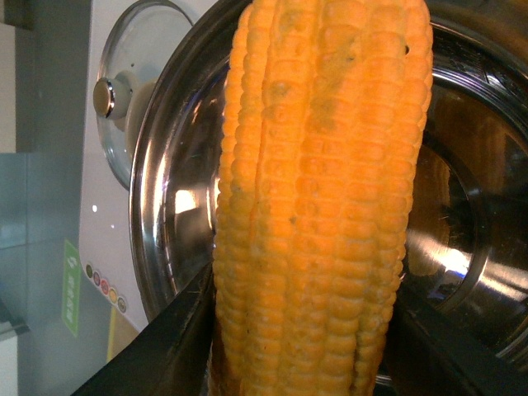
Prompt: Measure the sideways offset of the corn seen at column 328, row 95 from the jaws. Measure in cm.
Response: right 0.5 cm

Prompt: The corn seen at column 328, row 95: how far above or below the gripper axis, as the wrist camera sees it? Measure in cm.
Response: up 5.5 cm

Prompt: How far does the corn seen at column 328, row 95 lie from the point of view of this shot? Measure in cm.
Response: 6.6 cm

